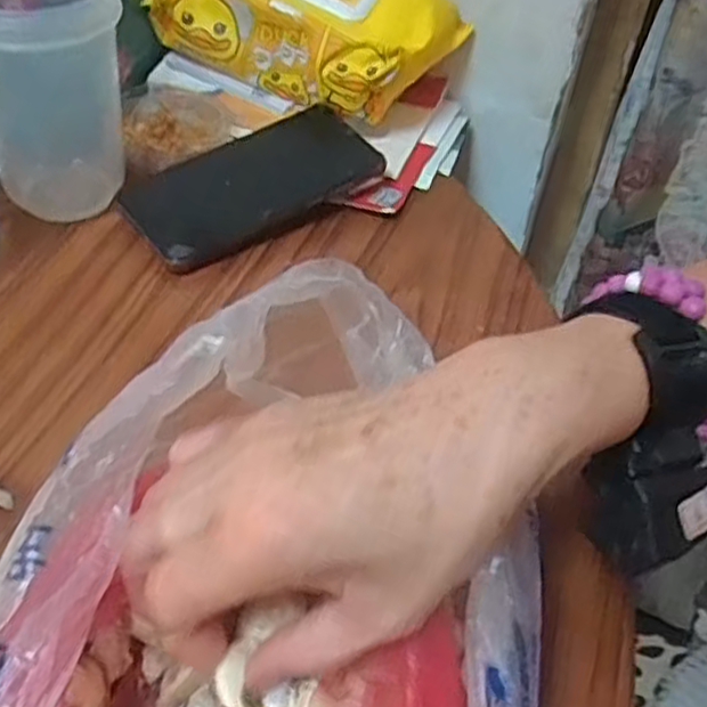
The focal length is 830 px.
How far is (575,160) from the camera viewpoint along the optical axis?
2.520 ft

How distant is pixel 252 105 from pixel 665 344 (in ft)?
1.205

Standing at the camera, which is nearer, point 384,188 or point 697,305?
point 697,305

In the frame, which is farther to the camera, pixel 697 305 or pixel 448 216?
pixel 448 216

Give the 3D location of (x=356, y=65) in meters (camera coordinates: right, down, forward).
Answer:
(0.002, -0.189, 0.536)

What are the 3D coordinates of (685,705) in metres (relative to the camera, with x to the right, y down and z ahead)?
(0.241, 0.254, 0.607)

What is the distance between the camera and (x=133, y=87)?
1.867 ft

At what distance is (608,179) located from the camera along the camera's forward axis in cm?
77.6

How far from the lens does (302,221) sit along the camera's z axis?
0.510 meters

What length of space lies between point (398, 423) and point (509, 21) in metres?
0.436

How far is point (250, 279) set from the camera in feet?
1.547

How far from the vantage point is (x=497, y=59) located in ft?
2.053

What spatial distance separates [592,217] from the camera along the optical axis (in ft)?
2.645

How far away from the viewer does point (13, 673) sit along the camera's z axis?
0.746 feet

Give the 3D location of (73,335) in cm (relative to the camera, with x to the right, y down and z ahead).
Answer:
(-14.9, -1.0, 44.6)

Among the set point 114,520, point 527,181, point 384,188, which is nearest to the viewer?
point 114,520

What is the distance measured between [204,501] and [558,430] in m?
0.117

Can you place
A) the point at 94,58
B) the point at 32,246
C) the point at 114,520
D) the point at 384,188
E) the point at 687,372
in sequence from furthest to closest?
1. the point at 384,188
2. the point at 32,246
3. the point at 94,58
4. the point at 687,372
5. the point at 114,520

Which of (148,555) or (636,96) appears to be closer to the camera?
(148,555)

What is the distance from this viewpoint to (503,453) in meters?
0.266

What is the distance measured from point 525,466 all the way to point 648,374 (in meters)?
0.063

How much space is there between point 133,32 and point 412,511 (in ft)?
1.439

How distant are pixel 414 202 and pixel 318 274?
0.870 feet
